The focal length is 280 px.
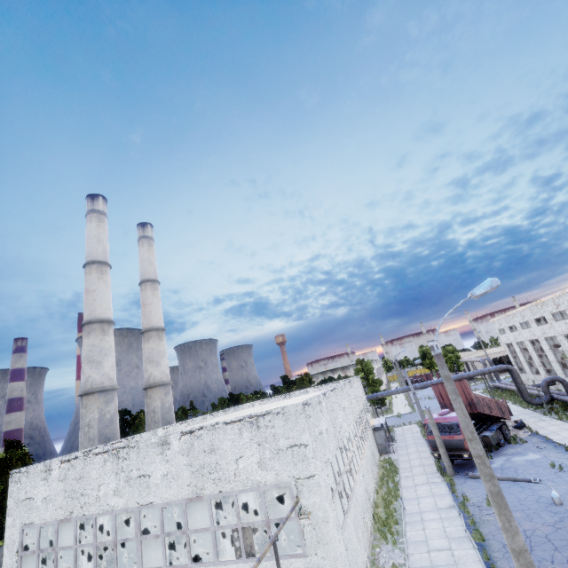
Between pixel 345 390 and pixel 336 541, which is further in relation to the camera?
pixel 345 390

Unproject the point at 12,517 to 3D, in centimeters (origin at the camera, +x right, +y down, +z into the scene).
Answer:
(-1504, 1297, 1575)

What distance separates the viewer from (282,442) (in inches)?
472

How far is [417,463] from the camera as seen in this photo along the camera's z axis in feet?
81.2

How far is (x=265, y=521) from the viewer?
37.6 feet

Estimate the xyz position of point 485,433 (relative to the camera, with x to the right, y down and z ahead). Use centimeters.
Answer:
(1648, 1226, 2328)

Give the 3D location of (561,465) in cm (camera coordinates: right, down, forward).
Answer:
(1735, 1135, 1777)

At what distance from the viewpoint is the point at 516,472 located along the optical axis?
62.0 ft

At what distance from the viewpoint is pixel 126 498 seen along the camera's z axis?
13.7m

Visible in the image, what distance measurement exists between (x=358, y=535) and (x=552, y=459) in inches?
634

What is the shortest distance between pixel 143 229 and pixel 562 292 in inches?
1933

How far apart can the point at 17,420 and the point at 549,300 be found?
110464mm

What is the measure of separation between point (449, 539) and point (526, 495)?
590cm

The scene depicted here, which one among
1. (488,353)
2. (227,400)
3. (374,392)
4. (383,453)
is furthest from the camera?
(488,353)

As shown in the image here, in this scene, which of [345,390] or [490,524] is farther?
[345,390]

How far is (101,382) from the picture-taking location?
80.0ft

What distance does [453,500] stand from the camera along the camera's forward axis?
17109 millimetres

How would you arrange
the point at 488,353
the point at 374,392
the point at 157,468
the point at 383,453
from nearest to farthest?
the point at 157,468 → the point at 383,453 → the point at 374,392 → the point at 488,353

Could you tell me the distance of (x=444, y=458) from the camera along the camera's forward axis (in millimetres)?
21062

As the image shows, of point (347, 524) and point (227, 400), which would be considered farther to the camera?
point (227, 400)

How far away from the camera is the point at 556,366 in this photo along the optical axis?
36250mm

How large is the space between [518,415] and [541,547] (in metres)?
24.3

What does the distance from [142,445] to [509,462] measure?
2475 centimetres
